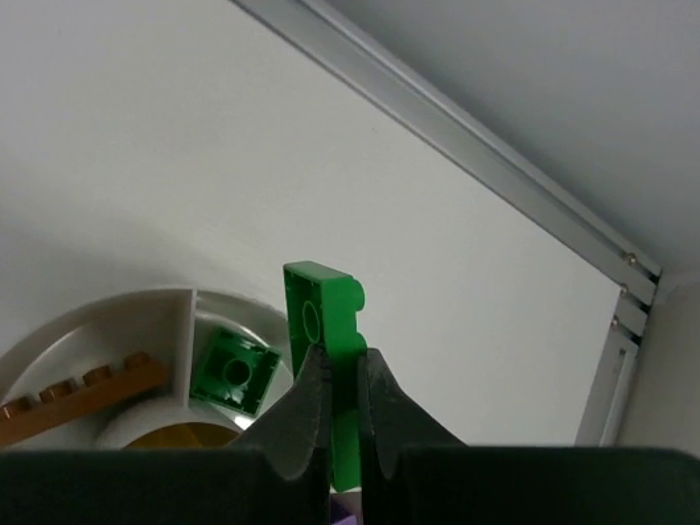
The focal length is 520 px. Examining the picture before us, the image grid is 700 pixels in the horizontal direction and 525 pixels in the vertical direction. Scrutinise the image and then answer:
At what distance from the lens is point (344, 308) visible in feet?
0.444

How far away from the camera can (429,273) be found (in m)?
0.334

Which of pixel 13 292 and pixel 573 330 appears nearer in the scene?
pixel 13 292

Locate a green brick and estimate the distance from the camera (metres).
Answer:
[237,372], 0.226 metres

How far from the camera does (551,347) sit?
36.7 cm

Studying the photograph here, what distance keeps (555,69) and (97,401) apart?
315mm

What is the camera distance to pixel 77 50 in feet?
0.876

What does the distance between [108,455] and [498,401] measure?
0.339 metres

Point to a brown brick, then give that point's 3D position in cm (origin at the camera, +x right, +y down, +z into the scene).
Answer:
(79, 401), at (-10.3, 5.3, 19.4)

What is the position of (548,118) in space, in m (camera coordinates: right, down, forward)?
(0.139, -0.101, 0.365)

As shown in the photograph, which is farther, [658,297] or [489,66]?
[658,297]

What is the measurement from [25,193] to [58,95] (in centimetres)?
5.2

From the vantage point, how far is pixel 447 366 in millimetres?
329

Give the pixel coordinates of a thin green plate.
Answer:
(322, 308)

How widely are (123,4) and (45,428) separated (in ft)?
0.717

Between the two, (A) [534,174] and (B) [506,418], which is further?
(A) [534,174]

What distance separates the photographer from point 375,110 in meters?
0.334

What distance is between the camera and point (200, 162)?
11.18 inches

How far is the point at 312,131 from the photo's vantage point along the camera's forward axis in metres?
0.314

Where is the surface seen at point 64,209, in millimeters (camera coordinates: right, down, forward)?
(-140, -26, 254)
